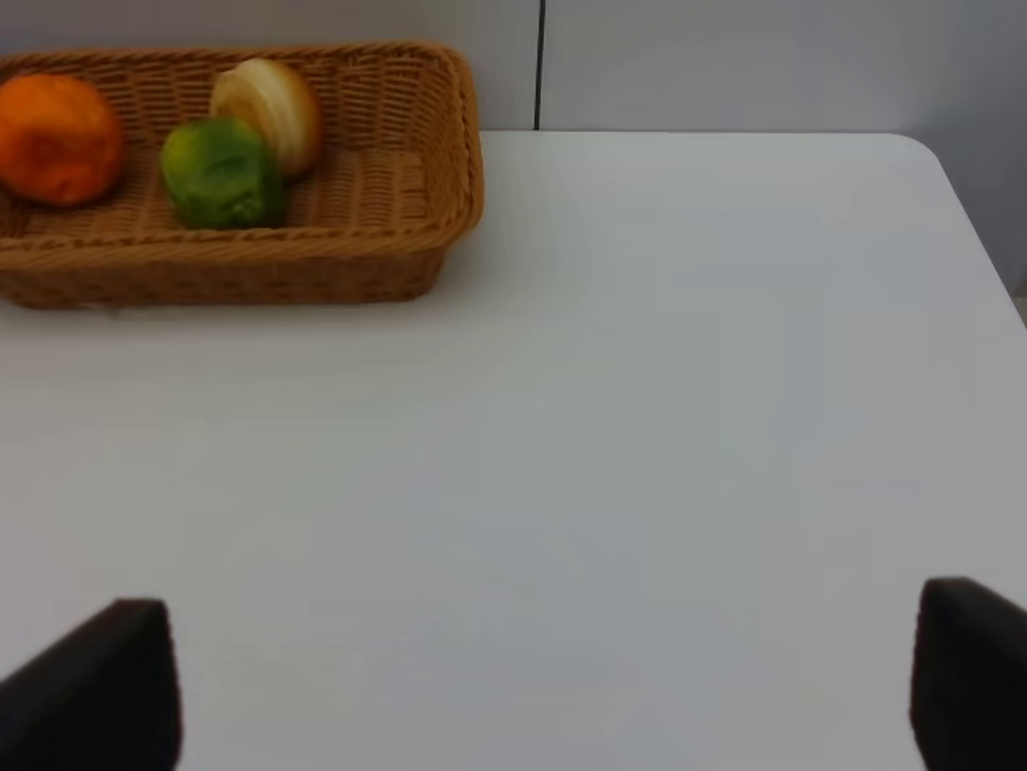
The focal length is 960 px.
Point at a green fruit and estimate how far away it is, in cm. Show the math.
Position in the image: (222, 177)
Endpoints: (165, 178), (278, 169)
Size in pixels = sqrt((278 - 165)^2 + (178 - 169)^2) = 113 px
Real size ≈ 6.1 cm
Distance from the camera = focal length * real size / size in pixels = 960 * 6.1 / 113 = 51.8 cm
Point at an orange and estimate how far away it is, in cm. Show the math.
Position in the image: (61, 140)
Endpoints: (62, 76), (62, 204)
Size in pixels = 204 - 76 = 128 px
Real size ≈ 7.1 cm
Distance from the camera = focal length * real size / size in pixels = 960 * 7.1 / 128 = 53.2 cm
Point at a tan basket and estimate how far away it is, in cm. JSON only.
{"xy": [393, 191], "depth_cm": 61.3}
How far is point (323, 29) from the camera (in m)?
0.619
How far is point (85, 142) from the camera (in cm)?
54.5
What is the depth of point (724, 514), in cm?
45.8
